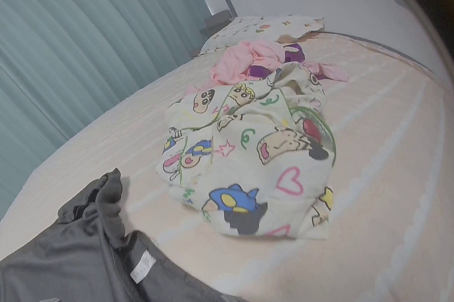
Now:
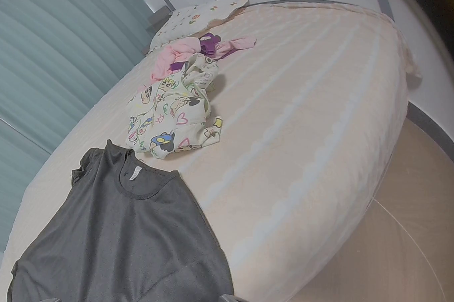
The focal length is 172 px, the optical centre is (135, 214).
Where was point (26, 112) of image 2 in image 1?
[52, 90]
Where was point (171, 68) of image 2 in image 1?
[247, 72]
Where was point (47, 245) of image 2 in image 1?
[20, 273]
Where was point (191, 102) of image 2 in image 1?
[313, 150]
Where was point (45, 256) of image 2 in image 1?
[15, 289]
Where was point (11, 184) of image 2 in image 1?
[21, 161]
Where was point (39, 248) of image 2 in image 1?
[12, 269]
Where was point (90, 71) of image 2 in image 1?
[129, 61]
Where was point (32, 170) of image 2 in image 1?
[44, 152]
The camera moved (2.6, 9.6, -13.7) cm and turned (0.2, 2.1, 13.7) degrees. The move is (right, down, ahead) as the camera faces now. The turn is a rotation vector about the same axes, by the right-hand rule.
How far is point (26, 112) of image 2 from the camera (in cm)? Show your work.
Match in image 1: (52, 90)
Lens distortion: too large to triangulate
Depth ≈ 127.0 cm
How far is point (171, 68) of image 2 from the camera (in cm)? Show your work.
Match in image 1: (247, 72)
Lens distortion: too large to triangulate
Depth ≈ 32.8 cm
